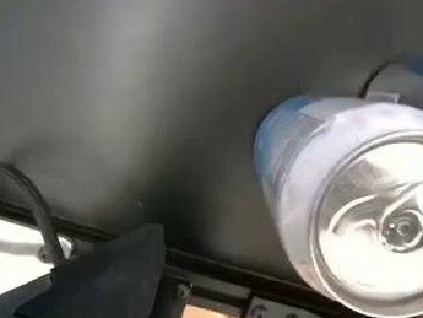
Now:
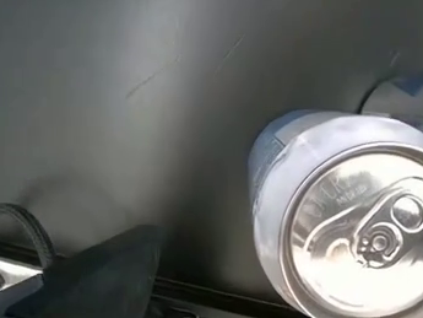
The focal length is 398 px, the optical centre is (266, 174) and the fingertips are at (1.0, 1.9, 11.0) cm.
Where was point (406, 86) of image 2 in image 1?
[417, 69]
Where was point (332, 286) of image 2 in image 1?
[352, 267]
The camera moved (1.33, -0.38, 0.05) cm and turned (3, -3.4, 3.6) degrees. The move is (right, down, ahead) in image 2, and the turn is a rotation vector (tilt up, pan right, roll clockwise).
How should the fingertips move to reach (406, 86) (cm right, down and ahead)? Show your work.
In image 1: (417, 69)
Lens distortion: small
Corrected for the turn = (417, 69) rotated by (-3, 3.4, -3.6) degrees = (436, 79)
Parallax in x = 436 - 406 = 30 px
Pixels from centre = 436 - 266 = 170 px
Depth = (focal length · move right - pixels from centre · move ahead) / parallax = (398 · 1.33 - 170 · 0.05) / 30 = (529.34 - 8.5) / 30 = 520.84 / 30 = 17.4 cm
Right of the camera = (x - centre x) · depth / focal length = (406 - 266) · 17.4 / 398 = 6.1 cm
Down from the camera = (y - centre y) · depth / focal length = (86 - 174) · 17.4 / 398 = -3.8 cm
From the fingertips = (right, down, depth) - fingertips = (6.1, -3.8, 17.4) - (1.0, 1.9, 11.0) = (5.1, -5.7, 6.4) cm
If I closed now, would that point be between the fingertips? no
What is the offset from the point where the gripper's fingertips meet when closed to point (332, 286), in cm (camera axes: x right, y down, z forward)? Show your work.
In image 1: (352, 267)
Lens distortion: small
Corrected for the turn = (352, 267) rotated by (-3, 3.4, -3.6) degrees = (385, 284)
Parallax in x = 385 - 332 = 53 px
Pixels from centre = 385 - 266 = 119 px
Depth = (focal length · move right - pixels from centre · move ahead) / parallax = (398 · 1.33 - 119 · 0.05) / 53 = (529.34 - 5.95) / 53 = 523.39 / 53 = 9.9 cm
Right of the camera = (x - centre x) · depth / focal length = (332 - 266) · 9.9 / 398 = 1.6 cm
Down from the camera = (y - centre y) · depth / focal length = (286 - 174) · 9.9 / 398 = 2.8 cm
From the fingertips = (right, down, depth) - fingertips = (1.6, 2.8, 9.9) - (1.0, 1.9, 11.0) = (0.6, 0.9, -1.1) cm
If I closed now, would that point be between the fingertips? yes
